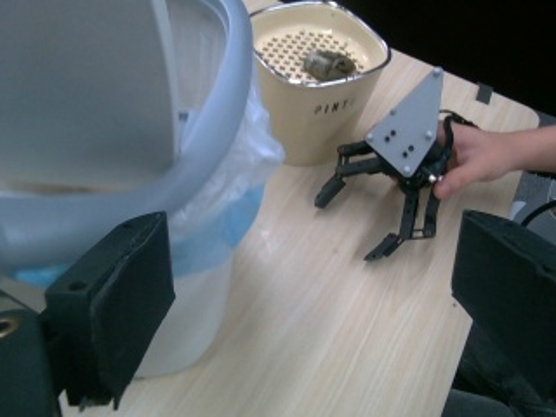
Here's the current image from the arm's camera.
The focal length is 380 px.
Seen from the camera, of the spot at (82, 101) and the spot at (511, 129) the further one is the spot at (511, 129).
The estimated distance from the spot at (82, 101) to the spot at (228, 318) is 283 millimeters.
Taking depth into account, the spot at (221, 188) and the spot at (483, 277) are 97 millimeters apart.
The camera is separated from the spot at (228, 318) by 351 millimeters.
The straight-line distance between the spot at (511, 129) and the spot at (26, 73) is 608 millimeters.
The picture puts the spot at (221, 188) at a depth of 149 millimeters.
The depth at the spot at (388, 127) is 326 millimeters.
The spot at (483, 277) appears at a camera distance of 85 millimeters.
